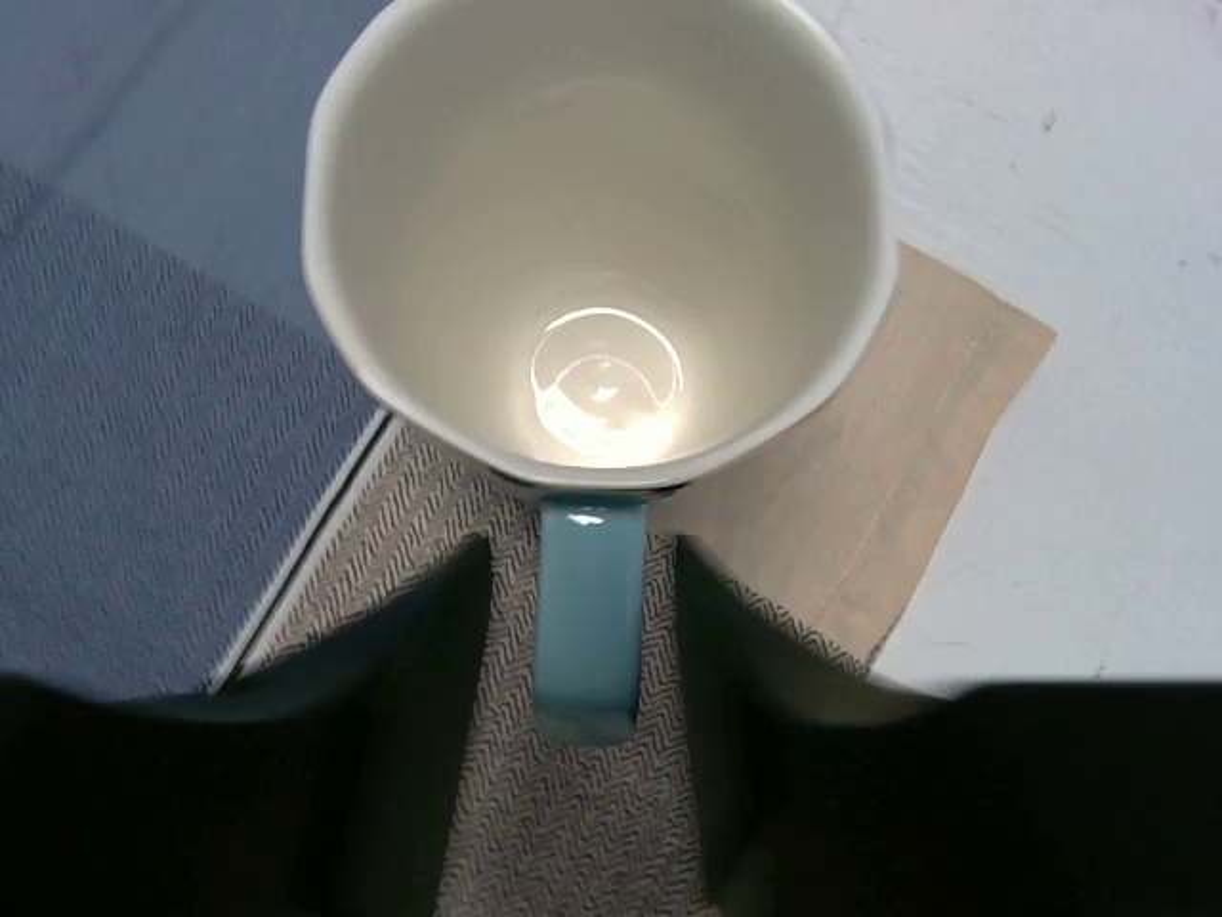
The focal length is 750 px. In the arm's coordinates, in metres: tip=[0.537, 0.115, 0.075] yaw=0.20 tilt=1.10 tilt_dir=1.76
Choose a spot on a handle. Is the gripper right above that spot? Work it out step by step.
Handle: pixel (592, 568)
Spot straight below the gripper: (579, 553)
Gap right in the image ≈ 0.003 m
Gap up in the image ≈ -0.006 m
Image right, in the arm's axes = (cos(yaw), sin(yaw)) = (cos(0.20), sin(0.20)) = (0.980, 0.199)
Image up, in the arm's axes = (-sin(yaw), cos(yaw)) = (-0.199, 0.980)
Move = gap right * image right + gap up * image up = 0.003 * (0.980, 0.199) + (-0.006) * (-0.199, 0.980) = (0.004, -0.005) m
Goal = tip + move = (0.537, 0.115) + (0.004, -0.005) = (0.541, 0.110) m
Length of the move = sqrt(0.004^2 + (-0.005)^2) = 0.006 m
Lined up (within 0.02 m)? 0.006 < 0.02, so yes
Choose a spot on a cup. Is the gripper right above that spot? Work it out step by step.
Cup: pixel (600, 247)
Spot straight below the gripper: (579, 553)
Gap right in the image ≈ 0.002 m
Gap up in the image ≈ 0.062 m
Image right, in the arm's axes = (cos(yaw), sin(yaw)) = (cos(0.20), sin(0.20)) = (0.980, 0.199)
Image up, in the arm's axes = (-sin(yaw), cos(yaw)) = (-0.199, 0.980)
Move = gap right * image right + gap up * image up = 0.002 * (0.980, 0.199) + 0.062 * (-0.199, 0.980) = (-0.010, 0.061) m
Goal = tip + move = (0.537, 0.115) + (-0.010, 0.061) = (0.527, 0.176) m
Length of the move = sqrt((-0.010)^2 + 0.061^2) = 0.062 m
Lined up (within 0.02 m)? 0.062 >= 0.02, so no
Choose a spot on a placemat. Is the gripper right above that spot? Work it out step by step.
Placemat: pixel (562, 830)
Spot straight below the gripper: (579, 553)
Gap right in the image ≈ -0.004 m
Gap up in the image ≈ -0.065 m
Image right, in the arm's axes = (cos(yaw), sin(yaw)) = (cos(0.20), sin(0.20)) = (0.980, 0.199)
Image up, in the arm's axes = (-sin(yaw), cos(yaw)) = (-0.199, 0.980)
Move = gap right * image right + gap up * image up = -0.004 * (0.980, 0.199) + (-0.065) * (-0.199, 0.980) = (0.009, -0.064) m
Goal = tip + move = (0.537, 0.115) + (0.009, -0.064) = (0.546, 0.051) m
Length of the move = sqrt(0.009^2 + (-0.064)^2) = 0.065 m
Lined up (within 0.02 m)? 0.065 >= 0.02, so no
